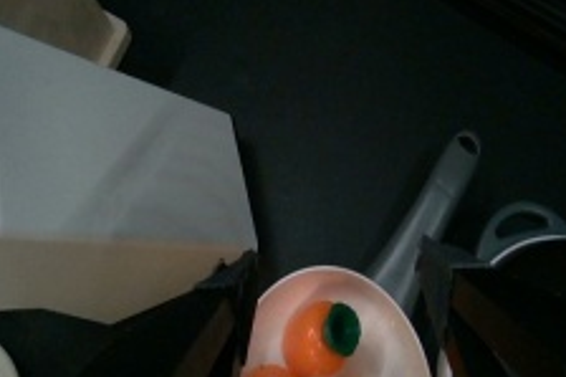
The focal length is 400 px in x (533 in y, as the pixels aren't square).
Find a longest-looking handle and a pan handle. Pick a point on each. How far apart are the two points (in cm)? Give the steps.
Longest-looking handle: at (435, 203), depth ≈ 22.9 cm
Pan handle: at (539, 223), depth ≈ 21.5 cm
Gap across the image ≈ 5.4 cm
Depth gap = 22.9 - 21.5 = 1.4 cm
Distance = sqrt(gap across the image^2 + depth gap^2) = sqrt(5.4^2 + 1.4^2) = 5.6 cm
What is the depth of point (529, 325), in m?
0.09
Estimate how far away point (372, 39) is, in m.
0.30
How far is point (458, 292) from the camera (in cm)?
11.2
